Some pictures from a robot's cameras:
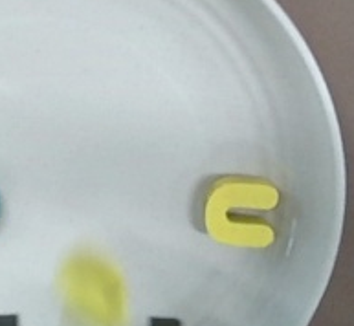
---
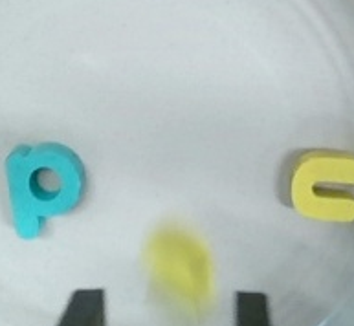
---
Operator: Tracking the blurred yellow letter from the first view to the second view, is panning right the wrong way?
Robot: No
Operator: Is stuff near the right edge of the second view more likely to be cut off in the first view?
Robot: No
